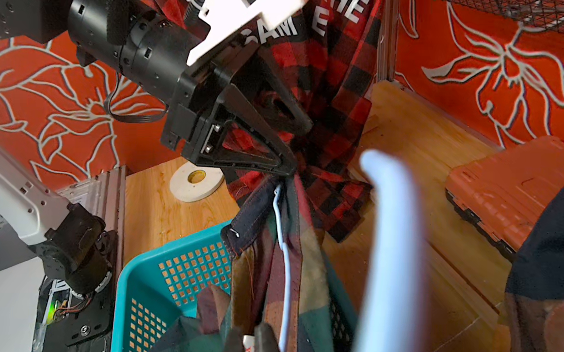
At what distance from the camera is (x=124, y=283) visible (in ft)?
1.363

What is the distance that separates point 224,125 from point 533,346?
337mm

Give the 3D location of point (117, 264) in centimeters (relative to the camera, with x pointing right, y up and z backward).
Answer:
(-30.2, -15.0, -57.6)

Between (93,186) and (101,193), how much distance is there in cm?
4.0

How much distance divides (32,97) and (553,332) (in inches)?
32.88

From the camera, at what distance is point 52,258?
440mm

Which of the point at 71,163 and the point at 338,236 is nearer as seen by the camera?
the point at 338,236

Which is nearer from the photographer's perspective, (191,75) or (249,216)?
(191,75)

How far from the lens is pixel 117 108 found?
712 millimetres

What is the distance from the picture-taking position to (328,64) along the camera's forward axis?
54.5 cm

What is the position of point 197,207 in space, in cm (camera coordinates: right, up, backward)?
(-17.5, -5.9, -65.1)

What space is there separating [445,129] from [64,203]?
721mm

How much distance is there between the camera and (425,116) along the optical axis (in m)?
0.749

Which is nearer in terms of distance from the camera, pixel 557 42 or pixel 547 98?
pixel 557 42

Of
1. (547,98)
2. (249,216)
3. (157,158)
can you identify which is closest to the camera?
(249,216)

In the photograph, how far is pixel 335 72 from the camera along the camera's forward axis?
0.551m

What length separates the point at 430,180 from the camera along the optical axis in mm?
613

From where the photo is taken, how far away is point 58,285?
1.802ft

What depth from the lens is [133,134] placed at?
761mm

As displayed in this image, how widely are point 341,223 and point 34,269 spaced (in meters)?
0.583

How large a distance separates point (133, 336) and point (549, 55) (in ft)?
2.309

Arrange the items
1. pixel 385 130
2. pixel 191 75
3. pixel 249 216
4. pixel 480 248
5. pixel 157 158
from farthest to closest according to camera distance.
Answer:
pixel 157 158, pixel 385 130, pixel 480 248, pixel 249 216, pixel 191 75

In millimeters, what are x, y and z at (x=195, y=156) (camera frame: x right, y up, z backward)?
(-67, 14, -245)
